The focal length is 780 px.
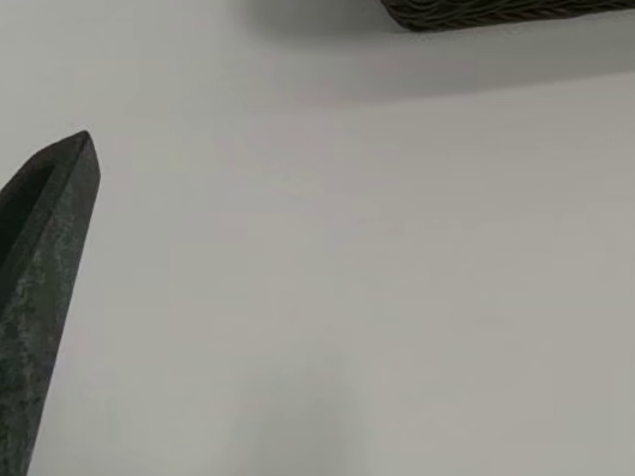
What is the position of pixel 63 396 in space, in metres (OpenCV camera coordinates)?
(-0.102, 0.063, 0.315)

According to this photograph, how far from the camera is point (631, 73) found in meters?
0.37

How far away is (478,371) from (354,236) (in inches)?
3.14

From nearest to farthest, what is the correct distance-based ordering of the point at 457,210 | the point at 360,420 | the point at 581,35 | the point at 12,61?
the point at 360,420 → the point at 457,210 → the point at 581,35 → the point at 12,61

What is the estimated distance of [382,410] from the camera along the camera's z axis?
293 mm

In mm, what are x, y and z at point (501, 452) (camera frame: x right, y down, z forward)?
(64, 75, 277)

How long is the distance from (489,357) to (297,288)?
0.273 ft

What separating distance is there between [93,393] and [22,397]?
23.6 centimetres

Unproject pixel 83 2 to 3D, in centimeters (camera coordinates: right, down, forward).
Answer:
(-14.5, -14.6, 46.9)

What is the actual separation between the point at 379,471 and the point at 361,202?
0.12m

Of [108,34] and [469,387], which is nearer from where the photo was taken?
[469,387]

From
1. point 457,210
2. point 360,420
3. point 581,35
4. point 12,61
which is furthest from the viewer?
point 12,61

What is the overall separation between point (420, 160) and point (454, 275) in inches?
2.55

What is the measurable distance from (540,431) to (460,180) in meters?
0.12

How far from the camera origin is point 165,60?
42.6 cm

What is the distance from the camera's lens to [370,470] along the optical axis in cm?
28.1

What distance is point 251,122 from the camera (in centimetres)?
38.9

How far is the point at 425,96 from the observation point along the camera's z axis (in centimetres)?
38.2

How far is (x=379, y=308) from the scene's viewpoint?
0.32 m

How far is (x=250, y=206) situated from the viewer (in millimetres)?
357

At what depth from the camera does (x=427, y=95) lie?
38.3 centimetres

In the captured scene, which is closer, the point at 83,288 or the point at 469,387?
the point at 469,387

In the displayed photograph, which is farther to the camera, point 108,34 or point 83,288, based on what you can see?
point 108,34
